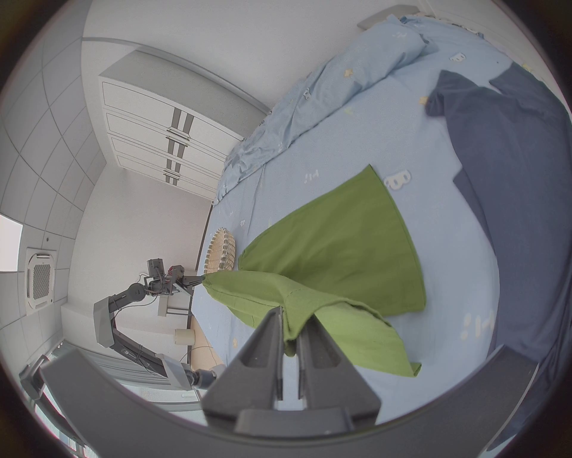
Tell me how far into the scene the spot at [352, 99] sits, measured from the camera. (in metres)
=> 0.36 metres
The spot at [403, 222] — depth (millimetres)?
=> 206 millimetres
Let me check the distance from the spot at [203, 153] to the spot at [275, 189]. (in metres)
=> 1.36 metres
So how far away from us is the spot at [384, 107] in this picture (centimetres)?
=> 27 centimetres
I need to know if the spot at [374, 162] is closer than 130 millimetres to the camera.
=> no
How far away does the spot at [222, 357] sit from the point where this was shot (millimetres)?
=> 500 millimetres
